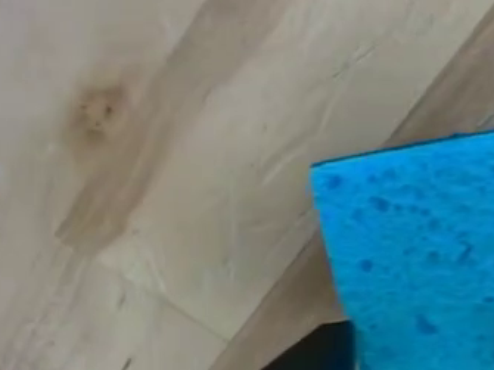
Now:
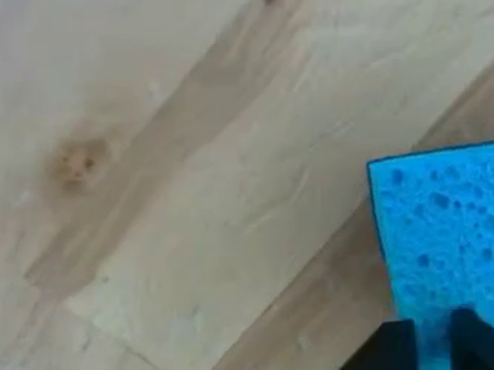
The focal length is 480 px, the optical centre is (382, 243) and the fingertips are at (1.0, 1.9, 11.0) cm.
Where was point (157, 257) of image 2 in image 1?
[184, 205]
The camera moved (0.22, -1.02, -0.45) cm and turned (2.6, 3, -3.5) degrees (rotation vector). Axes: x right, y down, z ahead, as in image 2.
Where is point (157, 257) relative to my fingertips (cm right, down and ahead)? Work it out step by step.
In image 1: (184, 205)
Lens distortion: small
Without the rotation = (184, 205) rotated by (-2.6, -3, 3.5) degrees = (157, 213)
Shift in y = 213 - 257 = -44 px
Pixels from centre = 213 - 243 = -30 px
Depth = (focal length × move down - pixels from centre × move ahead) / shift = (480 × (-1.02) - (-30) × (-0.45)) / (-44) = (-489.6 - 13.5) / (-44) = -503.1 / (-44) = 11.4 cm
Right of the camera = (x - centre x) × depth / focal length = (157 - 382) × 11.4 / 480 = -5.3 cm
Down from the camera = (y - centre y) × depth / focal length = (257 - 243) × 11.4 / 480 = 0.3 cm
From the fingertips = (right, down, depth) - fingertips = (-5.3, 0.3, 11.4) - (1.0, 1.9, 11.0) = (-6.3, -1.6, 0.4) cm
If I closed now, would that point be between the fingertips? no
